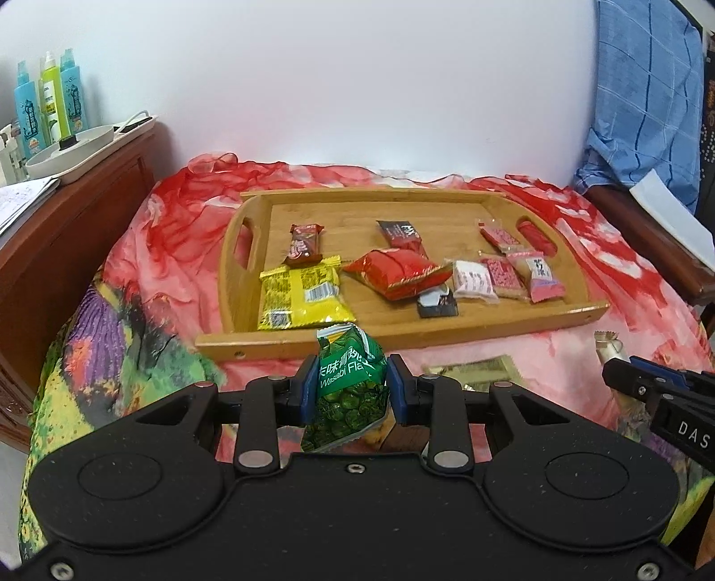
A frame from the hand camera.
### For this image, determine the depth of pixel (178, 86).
Roughly 508 millimetres from the viewpoint.

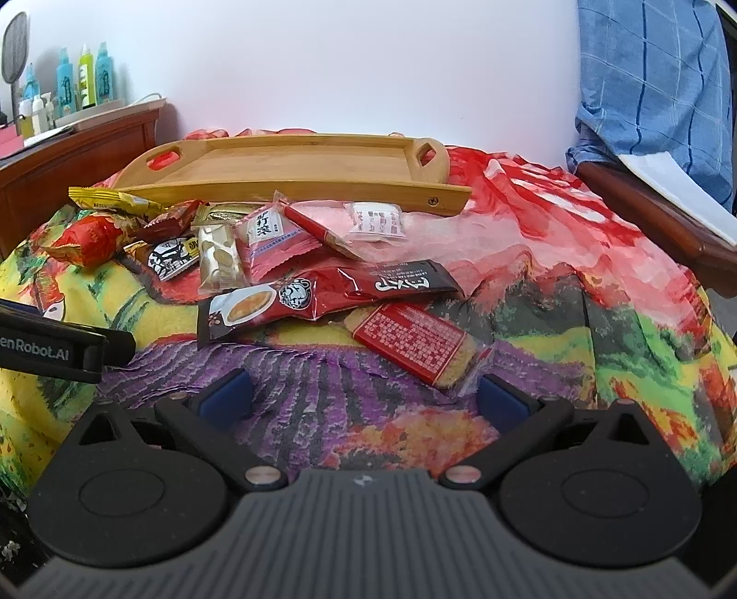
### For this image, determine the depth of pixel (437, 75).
Roughly 609 millimetres from the viewpoint.

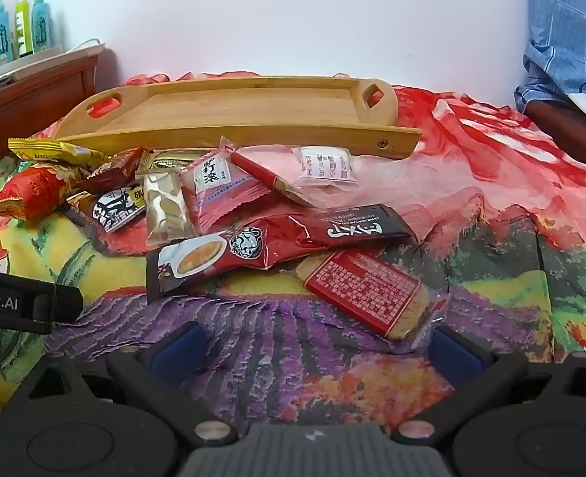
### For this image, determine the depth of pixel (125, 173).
Roughly 221 millimetres from the viewpoint.

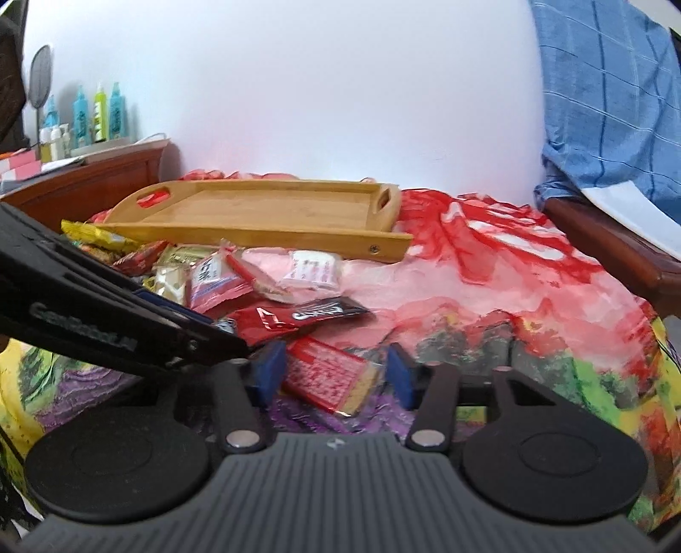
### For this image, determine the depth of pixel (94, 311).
Roughly 66 millimetres from the viewpoint.

